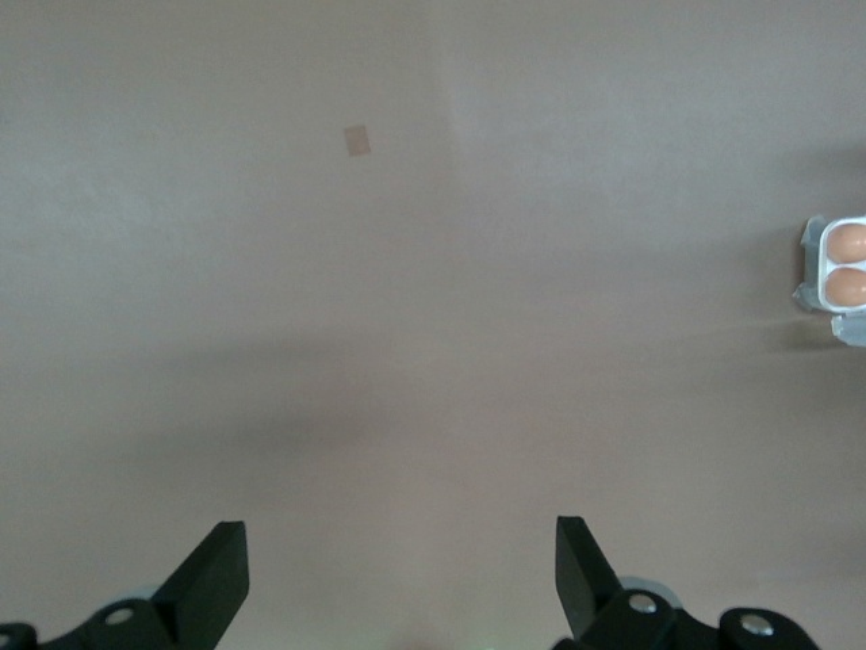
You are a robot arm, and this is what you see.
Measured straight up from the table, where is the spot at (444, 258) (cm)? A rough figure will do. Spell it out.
Zero centimetres.
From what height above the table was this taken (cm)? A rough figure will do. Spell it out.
Fifty-eight centimetres.
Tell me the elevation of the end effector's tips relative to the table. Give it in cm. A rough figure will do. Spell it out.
Forty-three centimetres.
